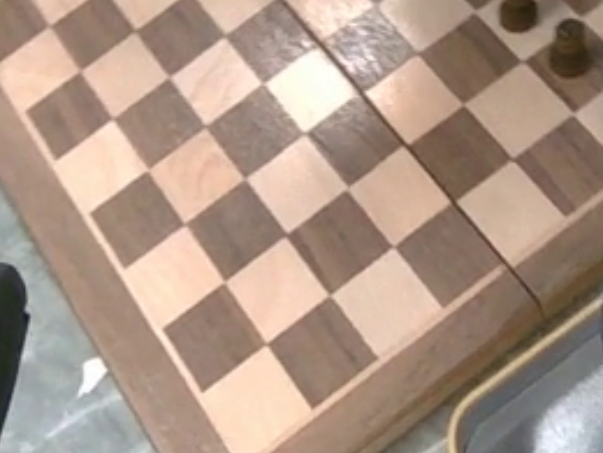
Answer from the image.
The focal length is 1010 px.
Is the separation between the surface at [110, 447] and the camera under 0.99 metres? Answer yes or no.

Yes

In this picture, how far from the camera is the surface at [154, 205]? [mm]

413 millimetres

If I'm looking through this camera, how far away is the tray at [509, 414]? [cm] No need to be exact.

36 centimetres

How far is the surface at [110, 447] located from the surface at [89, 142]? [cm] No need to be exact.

13 centimetres

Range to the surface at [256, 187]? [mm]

405 millimetres

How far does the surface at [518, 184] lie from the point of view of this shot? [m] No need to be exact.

0.38 metres

